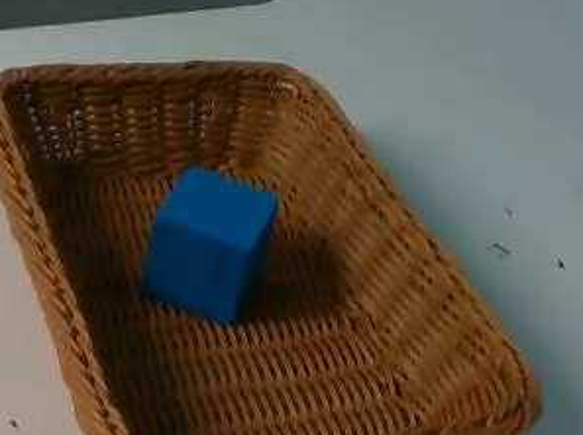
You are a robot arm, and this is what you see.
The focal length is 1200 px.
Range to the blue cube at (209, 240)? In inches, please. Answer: about 22.1 inches
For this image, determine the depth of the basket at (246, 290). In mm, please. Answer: about 581 millimeters
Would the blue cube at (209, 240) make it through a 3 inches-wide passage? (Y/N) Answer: Y
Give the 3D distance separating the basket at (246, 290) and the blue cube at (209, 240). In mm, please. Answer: about 36 millimeters
